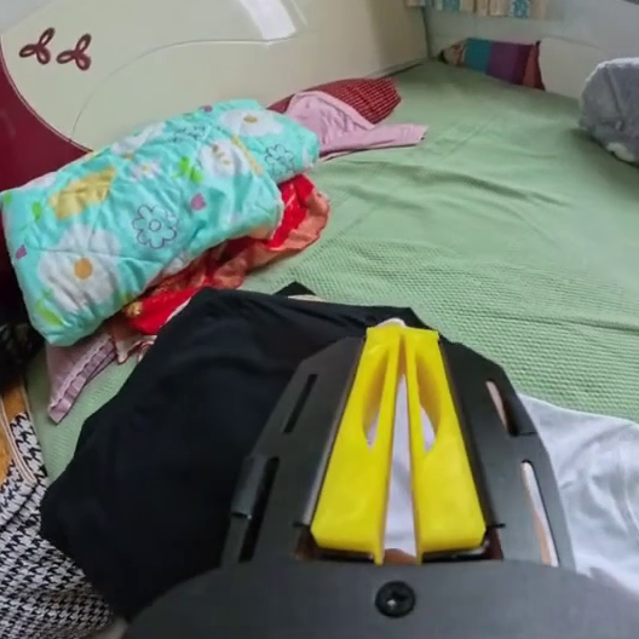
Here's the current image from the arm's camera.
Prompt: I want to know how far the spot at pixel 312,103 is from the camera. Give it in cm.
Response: ~72.2 centimeters

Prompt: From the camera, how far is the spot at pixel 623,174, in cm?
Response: ~48.9 centimeters

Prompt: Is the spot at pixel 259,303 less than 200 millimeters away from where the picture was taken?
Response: No

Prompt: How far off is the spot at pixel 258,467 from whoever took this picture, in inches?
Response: ~2.9 inches

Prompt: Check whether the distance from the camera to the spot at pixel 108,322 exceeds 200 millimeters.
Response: Yes

